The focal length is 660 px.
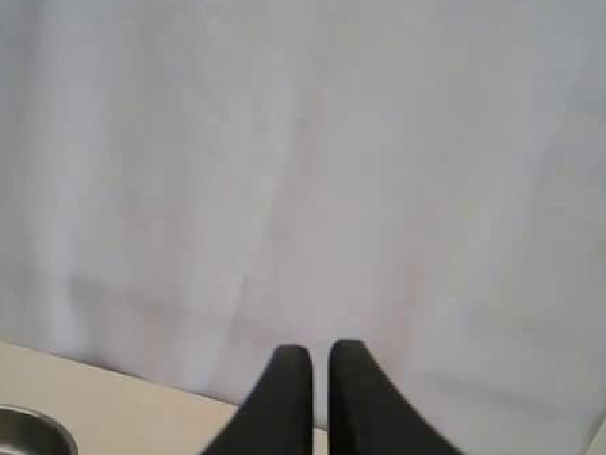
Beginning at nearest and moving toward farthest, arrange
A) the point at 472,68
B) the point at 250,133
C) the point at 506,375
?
the point at 472,68, the point at 250,133, the point at 506,375

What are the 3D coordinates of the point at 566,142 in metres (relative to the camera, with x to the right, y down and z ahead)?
(0.288, -0.092, 0.740)

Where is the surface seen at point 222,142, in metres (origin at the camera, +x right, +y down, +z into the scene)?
(-0.095, -0.100, 0.784)

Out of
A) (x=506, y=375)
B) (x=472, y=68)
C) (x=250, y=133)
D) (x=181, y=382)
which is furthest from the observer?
(x=181, y=382)

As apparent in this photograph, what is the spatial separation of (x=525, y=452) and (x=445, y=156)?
15.68 inches

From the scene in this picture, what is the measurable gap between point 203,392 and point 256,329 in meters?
0.121

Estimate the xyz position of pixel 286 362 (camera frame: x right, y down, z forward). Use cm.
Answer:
(-0.3, 2.2, 10.7)

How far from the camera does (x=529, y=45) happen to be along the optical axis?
71.4cm

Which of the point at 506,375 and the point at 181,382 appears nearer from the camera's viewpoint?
the point at 506,375

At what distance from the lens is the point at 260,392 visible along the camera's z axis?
0.314 ft

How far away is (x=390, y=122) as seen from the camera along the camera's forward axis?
0.754m

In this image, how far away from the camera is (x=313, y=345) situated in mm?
847

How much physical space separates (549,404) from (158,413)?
48.5cm

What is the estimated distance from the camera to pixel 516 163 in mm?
752

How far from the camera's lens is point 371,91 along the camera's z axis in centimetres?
74.7

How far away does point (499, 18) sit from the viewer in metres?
0.710

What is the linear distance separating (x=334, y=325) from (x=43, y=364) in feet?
1.267

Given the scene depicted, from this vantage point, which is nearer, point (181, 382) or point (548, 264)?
point (548, 264)

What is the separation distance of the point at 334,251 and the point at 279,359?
2.300ft

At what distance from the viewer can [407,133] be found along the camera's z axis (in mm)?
755

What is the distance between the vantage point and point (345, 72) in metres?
0.744

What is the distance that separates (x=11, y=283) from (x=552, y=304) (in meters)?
0.682
